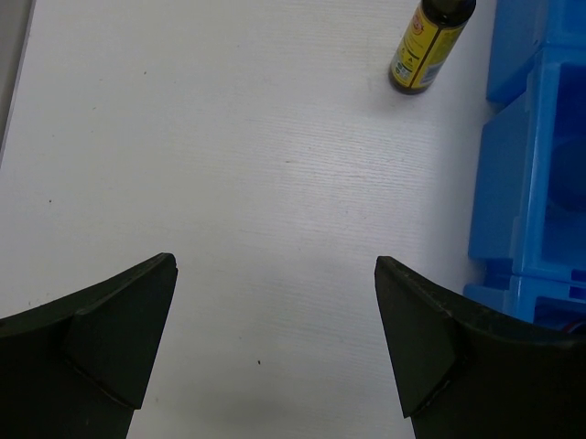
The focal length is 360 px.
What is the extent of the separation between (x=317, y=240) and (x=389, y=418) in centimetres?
17.6

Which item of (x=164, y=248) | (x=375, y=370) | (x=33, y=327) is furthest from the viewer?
(x=164, y=248)

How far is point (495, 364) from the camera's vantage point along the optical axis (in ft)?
0.203

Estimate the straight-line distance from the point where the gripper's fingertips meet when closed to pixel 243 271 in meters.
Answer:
0.206

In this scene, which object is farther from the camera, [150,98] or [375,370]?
[150,98]

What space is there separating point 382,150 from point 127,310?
0.971ft

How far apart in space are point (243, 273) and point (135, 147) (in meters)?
0.172

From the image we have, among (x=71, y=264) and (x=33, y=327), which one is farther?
(x=71, y=264)

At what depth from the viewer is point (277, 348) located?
341 mm

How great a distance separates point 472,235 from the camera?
1.083ft

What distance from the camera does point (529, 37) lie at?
0.266 m

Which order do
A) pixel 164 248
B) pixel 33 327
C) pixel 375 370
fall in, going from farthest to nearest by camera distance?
pixel 164 248
pixel 375 370
pixel 33 327

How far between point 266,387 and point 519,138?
298mm

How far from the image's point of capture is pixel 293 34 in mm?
366

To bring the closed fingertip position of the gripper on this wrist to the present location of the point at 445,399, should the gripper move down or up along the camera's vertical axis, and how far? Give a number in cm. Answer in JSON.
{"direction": "down", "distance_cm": 2.4}

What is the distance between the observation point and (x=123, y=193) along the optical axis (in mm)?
365

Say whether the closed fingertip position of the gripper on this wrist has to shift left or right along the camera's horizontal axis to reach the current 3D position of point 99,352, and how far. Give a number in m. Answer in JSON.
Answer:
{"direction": "left", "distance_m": 0.043}

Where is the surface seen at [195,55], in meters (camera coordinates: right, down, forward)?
(-0.094, -0.175, 0.372)

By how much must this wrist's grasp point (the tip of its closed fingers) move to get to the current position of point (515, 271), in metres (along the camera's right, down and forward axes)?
(0.153, 0.014, 0.079)

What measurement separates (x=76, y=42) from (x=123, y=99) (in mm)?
86

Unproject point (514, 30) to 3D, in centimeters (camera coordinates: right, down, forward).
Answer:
(19.1, -16.1, 29.8)

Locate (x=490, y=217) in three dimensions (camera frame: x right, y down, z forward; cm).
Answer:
(16.9, -0.5, 29.5)

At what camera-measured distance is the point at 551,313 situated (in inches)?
10.49

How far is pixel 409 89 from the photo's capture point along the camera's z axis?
342 mm

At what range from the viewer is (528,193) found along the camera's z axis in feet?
0.756

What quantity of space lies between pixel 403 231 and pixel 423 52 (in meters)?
0.155

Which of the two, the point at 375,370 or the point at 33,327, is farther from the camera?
the point at 375,370
